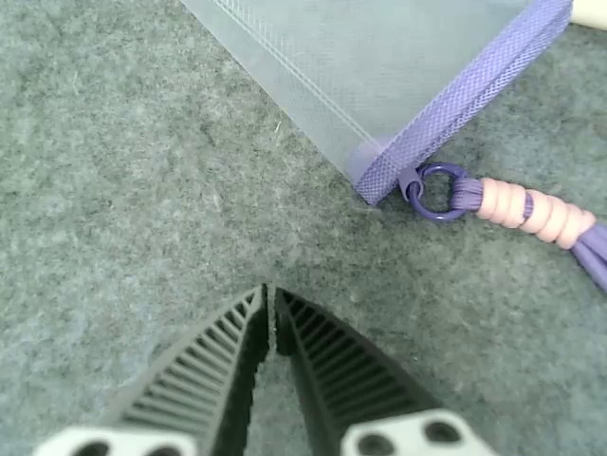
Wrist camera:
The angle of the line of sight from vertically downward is 15°.
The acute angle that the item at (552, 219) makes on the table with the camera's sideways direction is 20°.
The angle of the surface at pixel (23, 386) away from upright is 90°.
